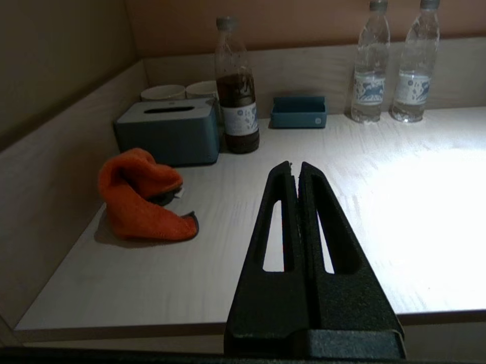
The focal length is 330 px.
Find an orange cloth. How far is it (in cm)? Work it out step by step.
Location: (140, 204)
Edges: (127, 150), (160, 241)
Span in the image = √((160 - 127)² + (241 - 150)²) = 97 px
Actual span ≈ 12.7 cm
Distance = focal length × actual span / span in the image = 330 × 12.7 / 97 = 43.2 cm
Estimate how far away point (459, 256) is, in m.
0.37
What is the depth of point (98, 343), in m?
0.33
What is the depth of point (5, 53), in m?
0.34
